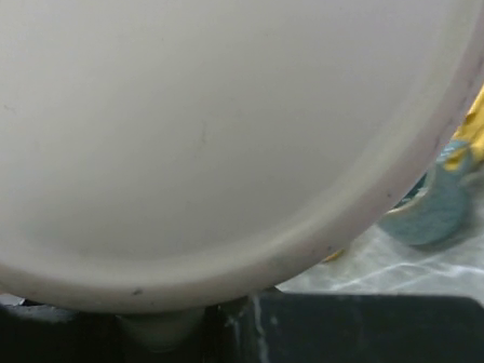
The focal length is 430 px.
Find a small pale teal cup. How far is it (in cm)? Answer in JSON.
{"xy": [432, 212], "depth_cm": 48.1}
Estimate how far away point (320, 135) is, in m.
0.06
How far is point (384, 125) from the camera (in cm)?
6.2
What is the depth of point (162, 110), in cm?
6.2
